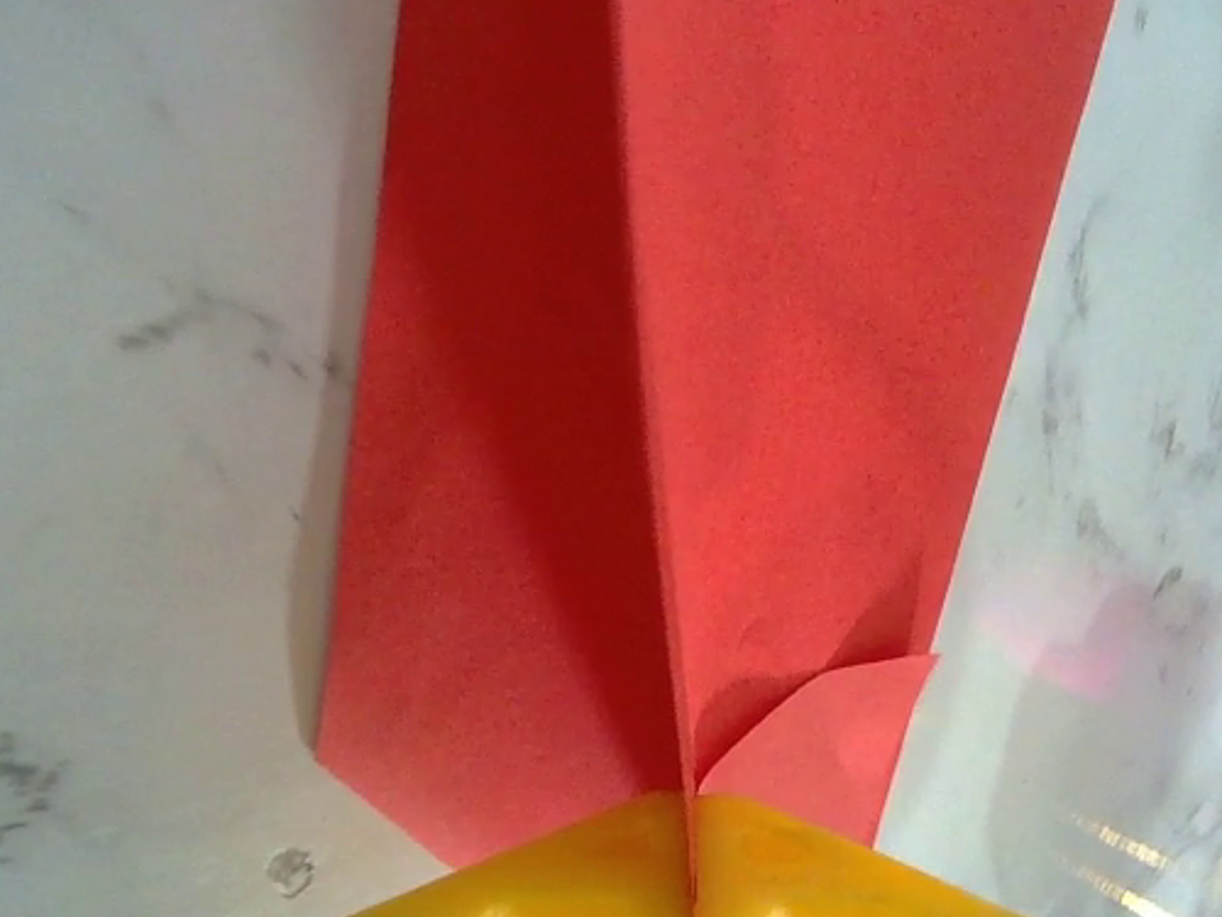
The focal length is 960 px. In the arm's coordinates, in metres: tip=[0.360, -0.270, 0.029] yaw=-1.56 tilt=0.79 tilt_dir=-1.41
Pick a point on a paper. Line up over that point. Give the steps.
Paper: at (739, 333)
Where the gripper would land: (593, 775)
Gap right in the image ≈ 0.021 m
Gap up in the image ≈ 0.046 m
Image right, in the arm's axes = (cos(yaw), sin(yaw)) = (cos(-1.56), sin(-1.56)) = (0.011, -1.000)
Image up, in the arm's axes = (-sin(yaw), cos(yaw)) = (1.000, 0.011)
Move = gap right * image right + gap up * image up = 0.021 * (0.011, -1.000) + 0.046 * (1.000, 0.011) = (0.046, -0.020) m
Target = tip + move = (0.360, -0.270) + (0.046, -0.020) = (0.406, -0.290) m
Distance to move = sqrt(0.046^2 + (-0.020)^2) = 0.050 m
Lined up already (within 0.02 m)? 0.050 >= 0.02, so no
